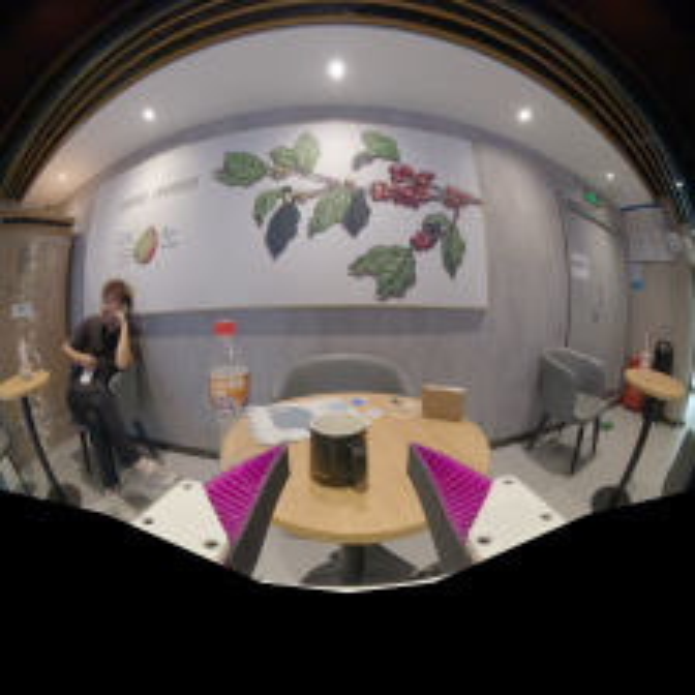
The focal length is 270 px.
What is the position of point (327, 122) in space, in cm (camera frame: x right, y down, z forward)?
(-13.1, -143.4, 128.5)

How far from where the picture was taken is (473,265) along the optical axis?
149.5 centimetres

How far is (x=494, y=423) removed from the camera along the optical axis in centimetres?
173.7

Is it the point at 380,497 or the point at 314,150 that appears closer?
the point at 380,497

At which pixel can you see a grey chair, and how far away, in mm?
(342,376), 1373 mm

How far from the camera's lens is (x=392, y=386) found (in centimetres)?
128.1

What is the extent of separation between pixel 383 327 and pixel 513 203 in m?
1.362

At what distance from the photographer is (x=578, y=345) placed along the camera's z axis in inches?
66.27

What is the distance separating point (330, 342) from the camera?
1554 mm

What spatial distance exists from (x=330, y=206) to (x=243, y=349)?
966 mm

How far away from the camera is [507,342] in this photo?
1638 millimetres

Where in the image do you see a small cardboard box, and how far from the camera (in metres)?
[445,401], 0.610 metres

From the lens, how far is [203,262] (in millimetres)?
1389

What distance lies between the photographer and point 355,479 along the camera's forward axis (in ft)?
1.173

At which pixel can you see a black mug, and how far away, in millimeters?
[336, 457], 367 millimeters

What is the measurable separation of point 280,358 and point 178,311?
72.4 cm

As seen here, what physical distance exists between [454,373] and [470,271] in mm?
652

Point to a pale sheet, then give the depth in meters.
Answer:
(290,417), 0.641 meters

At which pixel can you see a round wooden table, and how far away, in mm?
(349,516), 308 mm

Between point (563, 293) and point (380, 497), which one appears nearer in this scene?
point (380, 497)

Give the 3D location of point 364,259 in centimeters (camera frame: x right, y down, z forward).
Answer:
(9.3, -48.2, 145.1)

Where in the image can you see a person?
(107, 361)

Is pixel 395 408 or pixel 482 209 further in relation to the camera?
pixel 482 209
